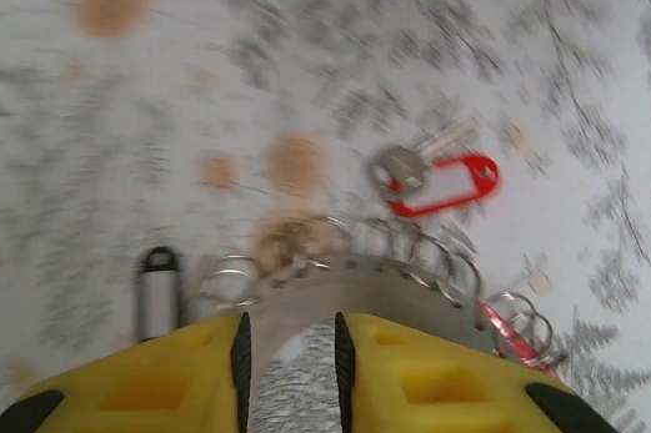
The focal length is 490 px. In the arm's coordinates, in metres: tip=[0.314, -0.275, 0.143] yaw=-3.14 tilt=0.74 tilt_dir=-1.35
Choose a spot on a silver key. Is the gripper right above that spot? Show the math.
Silver key: pixel (400, 164)
Where the gripper would land: (350, 310)
Error right in the picture ≈ 0.025 m
Error up in the picture ≈ 0.064 m
Picture right, in the arm's axes = (cos(yaw), sin(yaw)) = (cos(-3.14), sin(-3.14)) = (-1.000, -0.002)
Picture up, in the arm's axes = (-sin(yaw), cos(yaw)) = (0.002, -1.000)
Move = error right × picture right + error up × picture up = 0.025 × (-1.000, -0.002) + 0.064 × (0.002, -1.000) = (-0.025, -0.064) m
Target = tip + move = (0.314, -0.275) + (-0.025, -0.064) = (0.289, -0.339) m
Distance to move = √((-0.025)² + (-0.064)²) = 0.069 m
Lined up (within 0.02 m)? 0.069 ≥ 0.02, so no
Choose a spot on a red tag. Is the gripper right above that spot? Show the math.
Red tag: pixel (459, 181)
Where the gripper would land: (350, 310)
Error right in the picture ≈ 0.050 m
Error up in the picture ≈ 0.054 m
Picture right, in the arm's axes = (cos(yaw), sin(yaw)) = (cos(-3.14), sin(-3.14)) = (-1.000, -0.002)
Picture up, in the arm's axes = (-sin(yaw), cos(yaw)) = (0.002, -1.000)
Move = error right × picture right + error up × picture up = 0.050 × (-1.000, -0.002) + 0.054 × (0.002, -1.000) = (-0.050, -0.054) m
Target = tip + move = (0.314, -0.275) + (-0.050, -0.054) = (0.264, -0.329) m
Distance to move = √((-0.050)² + (-0.054)²) = 0.074 m
Lined up (within 0.02 m)? 0.074 ≥ 0.02, so no
